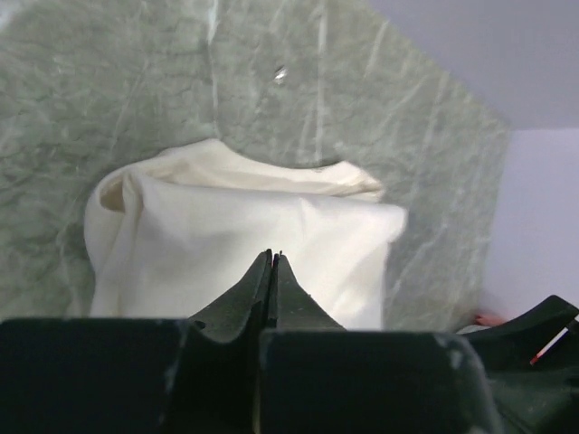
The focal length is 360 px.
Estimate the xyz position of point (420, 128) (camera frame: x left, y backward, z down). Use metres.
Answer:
(-0.155, -0.413, -0.106)

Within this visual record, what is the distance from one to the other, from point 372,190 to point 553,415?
0.21 meters

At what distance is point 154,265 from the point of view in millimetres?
189

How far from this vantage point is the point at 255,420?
0.08 meters

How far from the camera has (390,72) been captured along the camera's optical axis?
1.147ft

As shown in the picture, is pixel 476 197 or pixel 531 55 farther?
pixel 476 197

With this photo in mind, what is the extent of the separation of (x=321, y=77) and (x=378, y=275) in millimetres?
190

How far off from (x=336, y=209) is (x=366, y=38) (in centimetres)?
16.7

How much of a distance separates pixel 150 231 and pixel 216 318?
0.12 meters

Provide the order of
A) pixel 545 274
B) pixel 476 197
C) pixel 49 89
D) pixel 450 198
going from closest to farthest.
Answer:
pixel 49 89 < pixel 450 198 < pixel 476 197 < pixel 545 274

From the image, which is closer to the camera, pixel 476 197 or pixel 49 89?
pixel 49 89

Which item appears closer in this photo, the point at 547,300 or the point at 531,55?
the point at 547,300

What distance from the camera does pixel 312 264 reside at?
0.26 metres

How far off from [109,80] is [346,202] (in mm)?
176

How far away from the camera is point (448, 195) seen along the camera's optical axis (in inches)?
19.89

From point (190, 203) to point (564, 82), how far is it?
0.50 m

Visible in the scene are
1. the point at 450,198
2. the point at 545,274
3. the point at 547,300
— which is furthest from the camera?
the point at 545,274

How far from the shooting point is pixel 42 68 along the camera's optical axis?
0.15m

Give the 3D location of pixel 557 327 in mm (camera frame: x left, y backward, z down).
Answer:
(-189, -246, 76)

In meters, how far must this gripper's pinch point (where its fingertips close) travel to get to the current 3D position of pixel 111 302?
0.10

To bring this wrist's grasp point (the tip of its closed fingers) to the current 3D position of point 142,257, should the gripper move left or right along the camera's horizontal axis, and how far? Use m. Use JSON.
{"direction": "left", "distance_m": 0.070}

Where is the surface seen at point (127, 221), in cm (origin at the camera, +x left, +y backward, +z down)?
(8.1, -17.7, 0.1)

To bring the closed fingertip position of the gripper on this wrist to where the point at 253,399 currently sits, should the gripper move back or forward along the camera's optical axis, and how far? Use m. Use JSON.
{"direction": "back", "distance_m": 0.085}

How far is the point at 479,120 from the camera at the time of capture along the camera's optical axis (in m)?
0.55

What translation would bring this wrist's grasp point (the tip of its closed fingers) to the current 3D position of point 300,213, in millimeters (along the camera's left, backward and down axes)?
(-14, -87, -21)

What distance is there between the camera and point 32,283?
0.539ft

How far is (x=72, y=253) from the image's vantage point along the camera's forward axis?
6.87 inches
